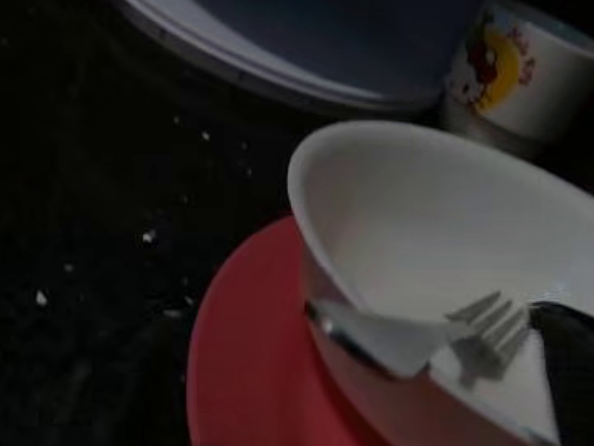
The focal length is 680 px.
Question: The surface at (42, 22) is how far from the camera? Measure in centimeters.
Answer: 32.2cm.

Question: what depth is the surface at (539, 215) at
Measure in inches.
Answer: 9.3in.

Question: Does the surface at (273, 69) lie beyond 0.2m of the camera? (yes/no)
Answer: Yes.

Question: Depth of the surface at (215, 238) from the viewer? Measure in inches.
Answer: 8.8in.

